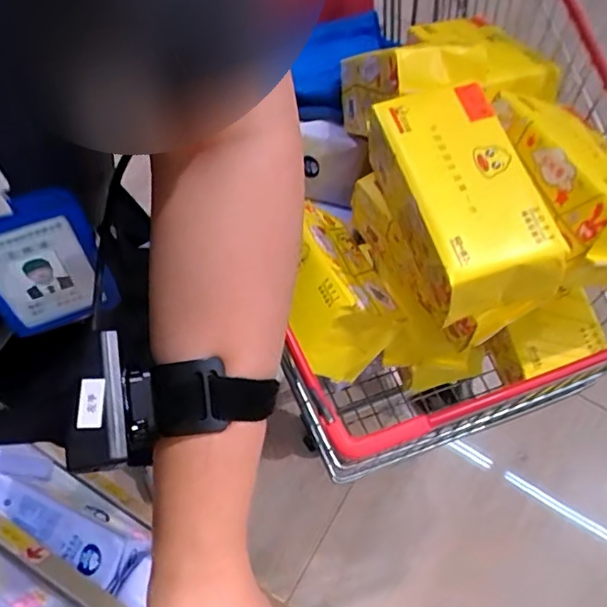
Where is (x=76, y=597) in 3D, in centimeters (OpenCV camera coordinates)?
(-34.0, 43.9, 83.8)

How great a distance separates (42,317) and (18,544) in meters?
0.691

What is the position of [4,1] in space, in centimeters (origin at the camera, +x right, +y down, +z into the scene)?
(-11.2, -11.3, 21.0)

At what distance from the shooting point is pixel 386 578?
1273 mm

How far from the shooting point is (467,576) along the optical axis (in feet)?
4.037

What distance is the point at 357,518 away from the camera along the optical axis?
4.346 feet

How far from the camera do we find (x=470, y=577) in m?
1.228

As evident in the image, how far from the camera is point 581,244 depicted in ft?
1.721

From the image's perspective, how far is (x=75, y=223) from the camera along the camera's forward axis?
311mm

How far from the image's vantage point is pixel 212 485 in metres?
0.268

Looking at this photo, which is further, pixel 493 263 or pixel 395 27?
pixel 395 27

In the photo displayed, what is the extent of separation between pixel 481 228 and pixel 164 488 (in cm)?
34.6

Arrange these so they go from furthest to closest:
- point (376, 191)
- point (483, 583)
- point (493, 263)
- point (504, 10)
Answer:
point (483, 583), point (504, 10), point (376, 191), point (493, 263)

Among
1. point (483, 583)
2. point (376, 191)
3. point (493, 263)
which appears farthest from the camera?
point (483, 583)

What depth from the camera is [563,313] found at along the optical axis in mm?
663

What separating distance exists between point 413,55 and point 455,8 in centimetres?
34.7

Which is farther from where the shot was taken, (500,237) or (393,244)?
(393,244)

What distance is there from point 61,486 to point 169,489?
0.974 meters

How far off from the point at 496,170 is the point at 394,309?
19.9cm

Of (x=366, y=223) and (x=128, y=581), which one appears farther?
(x=128, y=581)

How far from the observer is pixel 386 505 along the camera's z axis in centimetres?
131.1

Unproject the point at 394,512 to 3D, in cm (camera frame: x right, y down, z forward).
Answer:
(21.2, 48.5, 130.2)

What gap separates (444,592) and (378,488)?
256 millimetres
